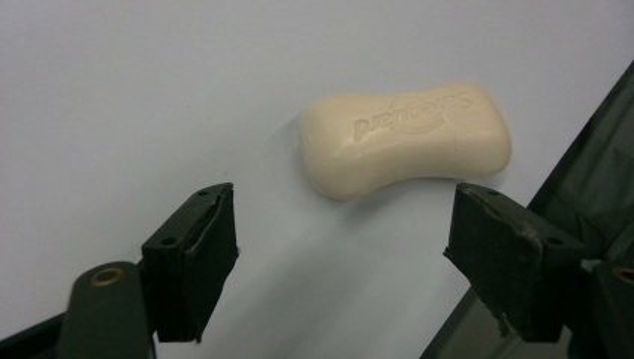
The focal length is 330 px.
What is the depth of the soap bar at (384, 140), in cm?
15.3
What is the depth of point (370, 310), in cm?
13.1
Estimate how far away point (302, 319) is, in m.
0.127
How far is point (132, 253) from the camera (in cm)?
13.4
